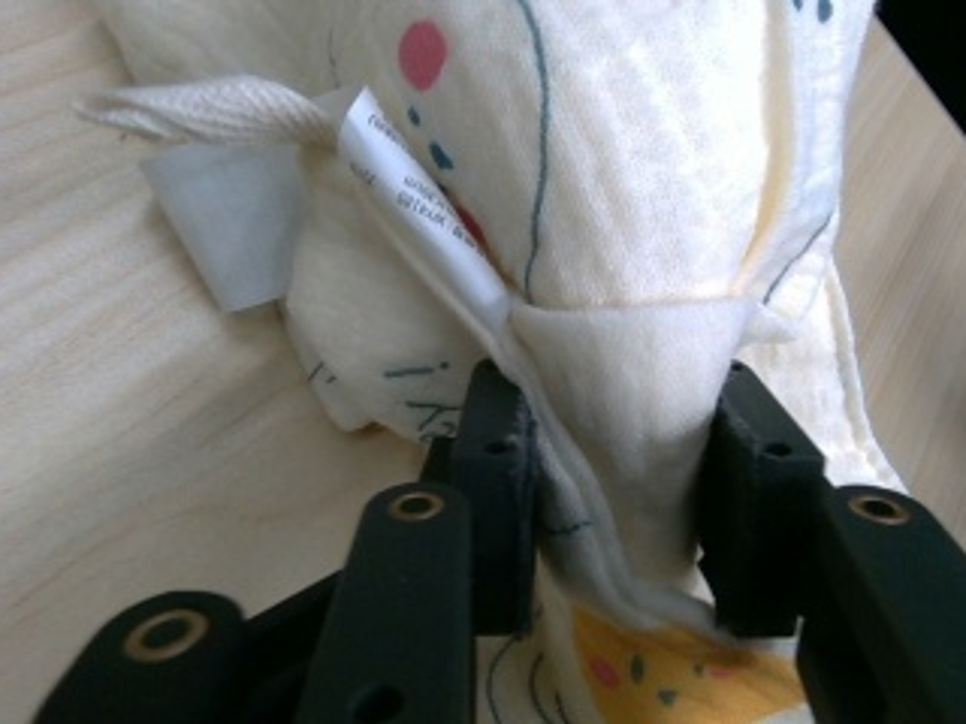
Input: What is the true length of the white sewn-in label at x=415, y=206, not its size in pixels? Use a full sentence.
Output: The real-world length of the white sewn-in label at x=415, y=206 comes to approximately 3.2 cm.
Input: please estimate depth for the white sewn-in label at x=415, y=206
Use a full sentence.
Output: Seen from the camera, the white sewn-in label at x=415, y=206 lies at a depth of 8.3 cm.
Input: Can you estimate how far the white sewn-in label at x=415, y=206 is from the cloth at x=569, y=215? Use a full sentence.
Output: Measured point to point, the cloth at x=569, y=215 and the white sewn-in label at x=415, y=206 are 2.0 cm apart.
